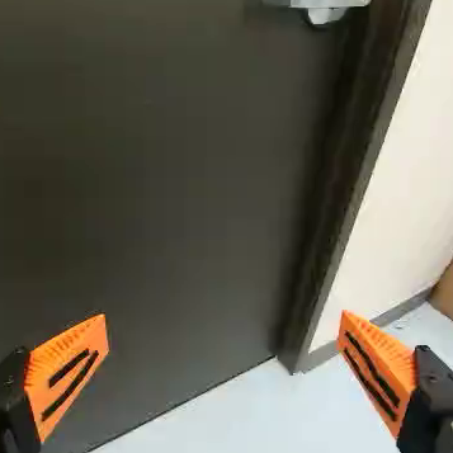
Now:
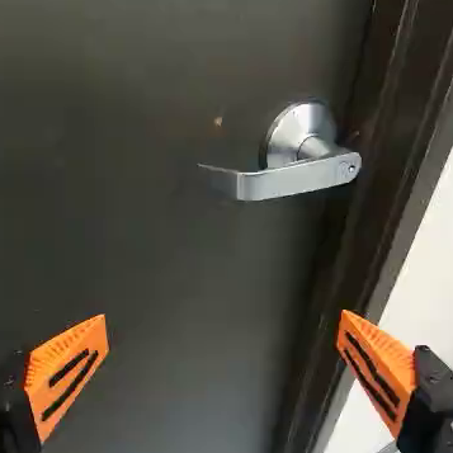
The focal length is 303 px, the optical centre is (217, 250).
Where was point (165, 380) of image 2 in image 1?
[220, 196]
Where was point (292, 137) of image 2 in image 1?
out of view
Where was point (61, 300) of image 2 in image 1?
[164, 97]
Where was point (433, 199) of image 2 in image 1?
[424, 35]
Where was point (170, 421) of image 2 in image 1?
[220, 241]
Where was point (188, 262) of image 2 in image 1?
[245, 83]
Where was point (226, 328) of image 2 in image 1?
[265, 156]
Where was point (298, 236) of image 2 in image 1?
[322, 78]
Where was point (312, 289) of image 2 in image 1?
[329, 134]
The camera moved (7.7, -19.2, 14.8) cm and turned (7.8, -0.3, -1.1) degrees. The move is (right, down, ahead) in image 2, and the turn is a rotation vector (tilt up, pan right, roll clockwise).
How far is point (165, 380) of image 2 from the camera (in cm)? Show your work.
Match in image 1: (220, 196)
Lens distortion: small
Without the rotation = (220, 196) rotated by (-7.8, 0.3, 1.1) degrees = (222, 238)
Parallax in y = 238 - 380 = -142 px
Pixels from centre = 238 - 250 = -12 px
Depth = (focal length · move down - pixels from centre · move ahead) / parallax = (303 · (-19.2) - (-12) · 14.8) / (-142) = (-5817.6 - (-177.6)) / (-142) = -5640 / (-142) = 39.7 cm
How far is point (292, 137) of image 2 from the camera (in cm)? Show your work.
Match in image 1: out of view, so can't triangulate
Depth ≈ 28.9 cm
